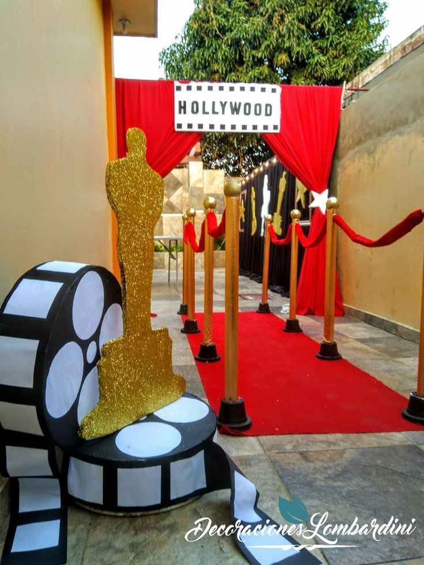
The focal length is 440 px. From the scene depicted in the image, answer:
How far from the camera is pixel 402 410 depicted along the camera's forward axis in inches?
99.3

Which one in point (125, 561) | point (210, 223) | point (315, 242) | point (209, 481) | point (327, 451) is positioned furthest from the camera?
point (315, 242)

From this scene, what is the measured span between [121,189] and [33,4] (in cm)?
98

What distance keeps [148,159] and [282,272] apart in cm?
361

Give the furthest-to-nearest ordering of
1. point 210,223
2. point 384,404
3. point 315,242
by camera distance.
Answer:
point 315,242, point 210,223, point 384,404

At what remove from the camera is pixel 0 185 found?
58.4 inches

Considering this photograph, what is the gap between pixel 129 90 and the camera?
550 cm

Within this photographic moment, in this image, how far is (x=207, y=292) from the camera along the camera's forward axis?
3.60 meters

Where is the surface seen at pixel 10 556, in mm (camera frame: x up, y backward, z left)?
(-792, -1273, 581)

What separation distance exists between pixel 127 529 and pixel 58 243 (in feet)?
4.82

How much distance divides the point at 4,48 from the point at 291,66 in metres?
12.8

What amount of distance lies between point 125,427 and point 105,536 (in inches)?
15.6

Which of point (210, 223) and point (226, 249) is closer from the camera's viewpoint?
point (226, 249)

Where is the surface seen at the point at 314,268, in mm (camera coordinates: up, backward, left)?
(190, -5812, -1348)

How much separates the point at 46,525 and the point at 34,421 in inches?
14.4

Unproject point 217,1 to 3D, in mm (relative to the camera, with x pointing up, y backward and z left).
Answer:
(8043, -12617, -157)

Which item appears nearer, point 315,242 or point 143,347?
point 143,347

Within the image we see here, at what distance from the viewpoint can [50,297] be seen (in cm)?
139

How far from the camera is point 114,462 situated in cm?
147

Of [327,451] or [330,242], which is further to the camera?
[330,242]

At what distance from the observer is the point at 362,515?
1.57 meters

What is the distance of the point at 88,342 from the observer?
165cm

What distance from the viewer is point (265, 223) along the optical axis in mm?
5570
